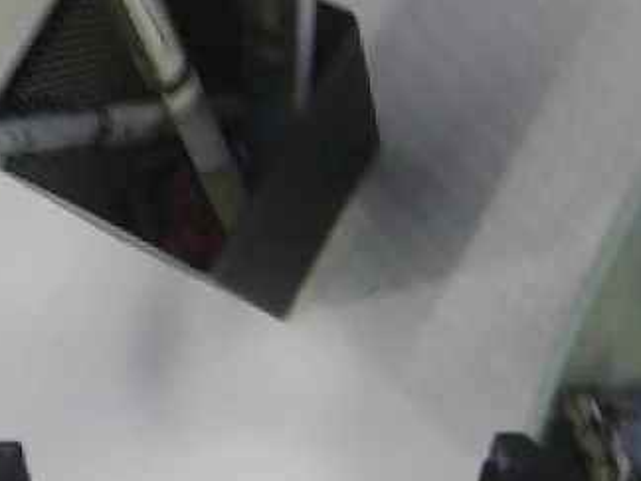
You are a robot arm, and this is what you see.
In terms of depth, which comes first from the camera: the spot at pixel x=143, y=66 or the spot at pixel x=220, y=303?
the spot at pixel x=143, y=66
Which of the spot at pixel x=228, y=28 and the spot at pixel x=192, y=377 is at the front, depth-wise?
the spot at pixel x=228, y=28
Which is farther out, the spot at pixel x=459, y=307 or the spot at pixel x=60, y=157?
the spot at pixel x=459, y=307
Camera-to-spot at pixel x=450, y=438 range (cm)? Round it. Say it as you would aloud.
thirty-one centimetres
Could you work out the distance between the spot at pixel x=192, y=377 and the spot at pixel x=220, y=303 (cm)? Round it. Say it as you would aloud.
three centimetres
